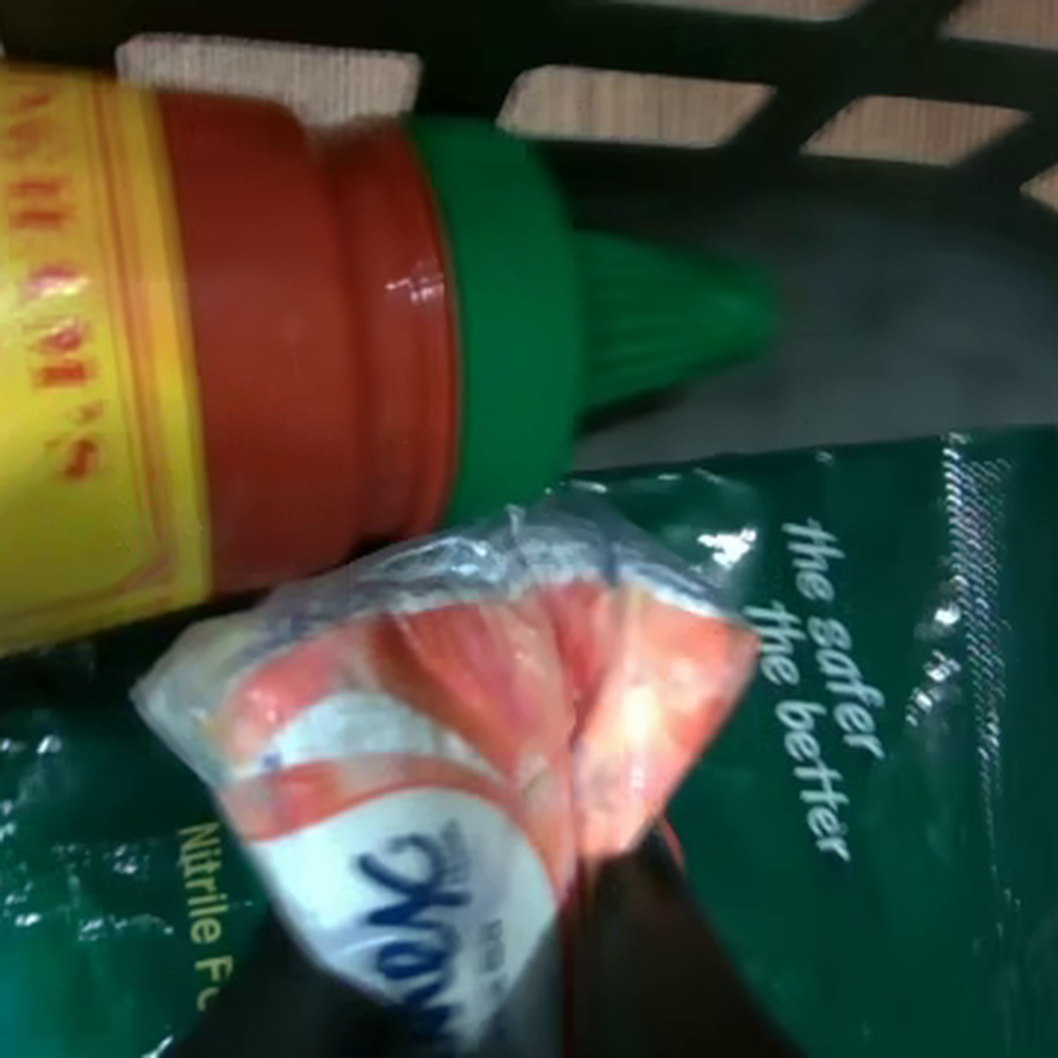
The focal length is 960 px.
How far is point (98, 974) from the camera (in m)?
0.094
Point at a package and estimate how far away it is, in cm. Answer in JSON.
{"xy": [442, 721], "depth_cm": 7.3}
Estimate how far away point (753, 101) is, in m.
0.097
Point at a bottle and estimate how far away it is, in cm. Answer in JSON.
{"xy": [30, 348], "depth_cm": 6.4}
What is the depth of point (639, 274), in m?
0.092
